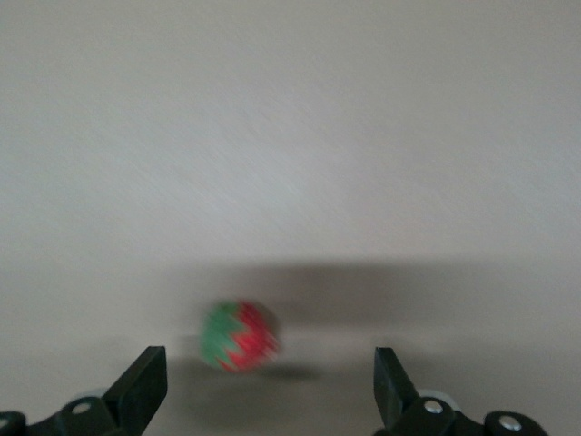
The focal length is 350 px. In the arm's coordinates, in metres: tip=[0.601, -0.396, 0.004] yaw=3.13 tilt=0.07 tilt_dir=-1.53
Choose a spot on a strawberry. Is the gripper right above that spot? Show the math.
Strawberry: pixel (239, 335)
Spot straight below the gripper: (271, 351)
Error right in the image ≈ -0.014 m
Error up in the image ≈ 0.011 m
Image right, in the arm's axes = (cos(yaw), sin(yaw)) = (cos(3.13), sin(3.13)) = (-1.000, 0.012)
Image up, in the arm's axes = (-sin(yaw), cos(yaw)) = (-0.012, -1.000)
Move = error right * image right + error up * image up = -0.014 * (-1.000, 0.012) + 0.011 * (-0.012, -1.000) = (0.014, -0.011) m
Target = tip + move = (0.601, -0.396) + (0.014, -0.011) = (0.615, -0.407) m
Distance to move = sqrt(0.014^2 + (-0.011)^2) = 0.018 m
Lined up (within 0.02 m)? 0.018 < 0.02, so yes
